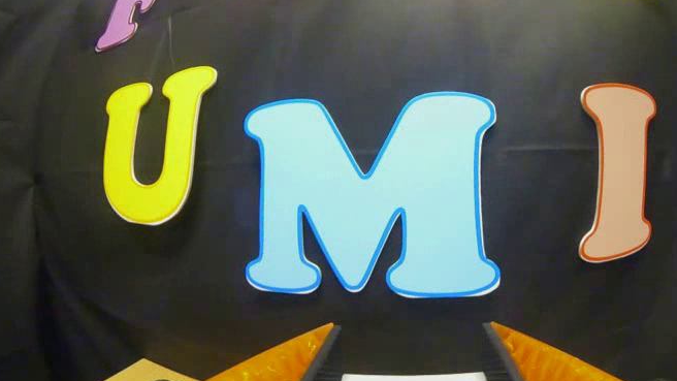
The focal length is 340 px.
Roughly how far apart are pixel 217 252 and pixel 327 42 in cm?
38.8

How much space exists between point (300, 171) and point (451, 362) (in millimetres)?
382

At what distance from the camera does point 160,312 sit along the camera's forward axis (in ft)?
1.788

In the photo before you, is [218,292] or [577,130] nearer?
[577,130]

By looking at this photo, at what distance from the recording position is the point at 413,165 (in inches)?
15.15

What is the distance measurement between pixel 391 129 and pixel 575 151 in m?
0.248

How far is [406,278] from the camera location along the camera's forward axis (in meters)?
0.388

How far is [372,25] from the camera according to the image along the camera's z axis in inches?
16.45

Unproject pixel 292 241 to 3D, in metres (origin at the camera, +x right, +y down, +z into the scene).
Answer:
(-0.062, 0.075, 0.428)

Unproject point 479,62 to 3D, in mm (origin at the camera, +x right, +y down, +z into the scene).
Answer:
(179, -196, 376)

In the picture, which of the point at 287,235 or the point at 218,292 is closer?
the point at 287,235

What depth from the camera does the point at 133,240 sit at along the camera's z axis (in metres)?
0.539

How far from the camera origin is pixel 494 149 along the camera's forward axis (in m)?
0.369

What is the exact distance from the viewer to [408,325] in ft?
1.343

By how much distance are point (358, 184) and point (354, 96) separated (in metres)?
0.133

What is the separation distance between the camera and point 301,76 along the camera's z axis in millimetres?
441

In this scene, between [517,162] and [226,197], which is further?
[226,197]

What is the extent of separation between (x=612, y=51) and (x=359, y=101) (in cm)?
39.9

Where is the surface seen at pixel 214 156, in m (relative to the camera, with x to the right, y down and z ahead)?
(-0.192, -0.057, 0.476)

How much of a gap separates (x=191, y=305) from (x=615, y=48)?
85.1 centimetres

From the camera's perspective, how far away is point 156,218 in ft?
1.643
